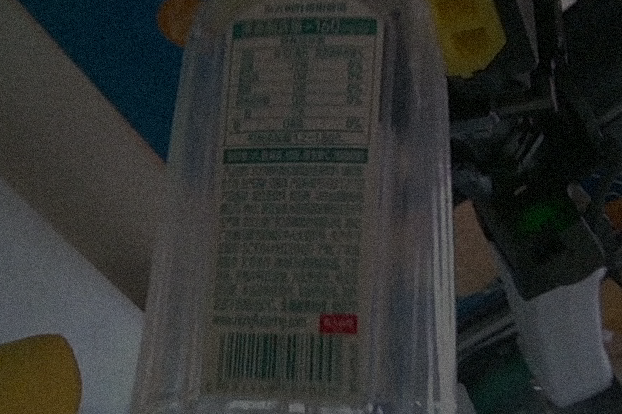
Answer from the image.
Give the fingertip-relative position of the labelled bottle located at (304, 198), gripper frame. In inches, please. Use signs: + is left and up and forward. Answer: (0.4, 0.9, 0.6)
